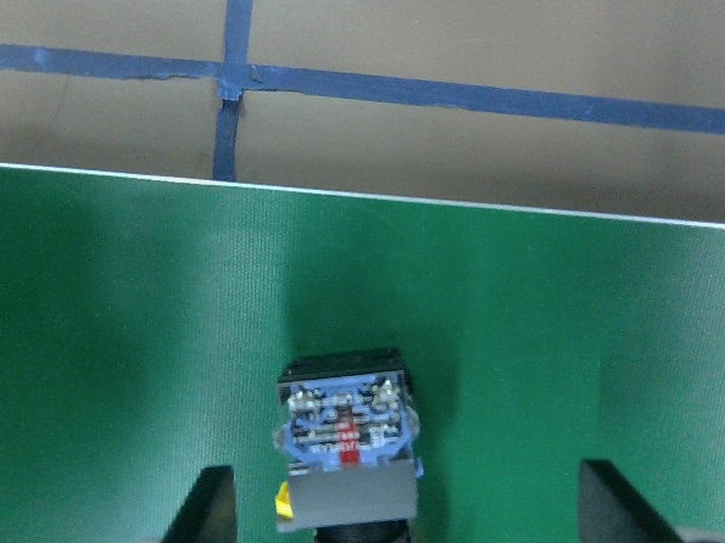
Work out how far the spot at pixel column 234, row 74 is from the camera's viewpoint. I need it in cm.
22.5 centimeters
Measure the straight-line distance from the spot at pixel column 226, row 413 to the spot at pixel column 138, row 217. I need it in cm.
6.5 centimeters
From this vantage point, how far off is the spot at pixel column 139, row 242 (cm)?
16.8 centimeters
